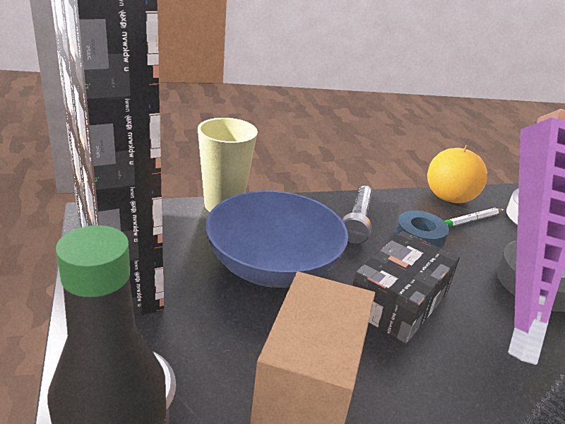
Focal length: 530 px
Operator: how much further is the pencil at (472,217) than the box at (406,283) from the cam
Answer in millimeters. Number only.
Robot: 207
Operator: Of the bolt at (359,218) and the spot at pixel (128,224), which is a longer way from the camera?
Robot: bolt at (359,218)
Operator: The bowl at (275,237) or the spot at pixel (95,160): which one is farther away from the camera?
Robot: bowl at (275,237)
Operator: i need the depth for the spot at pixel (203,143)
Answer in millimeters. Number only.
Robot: 631
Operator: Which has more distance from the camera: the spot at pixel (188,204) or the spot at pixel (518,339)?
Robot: spot at pixel (188,204)
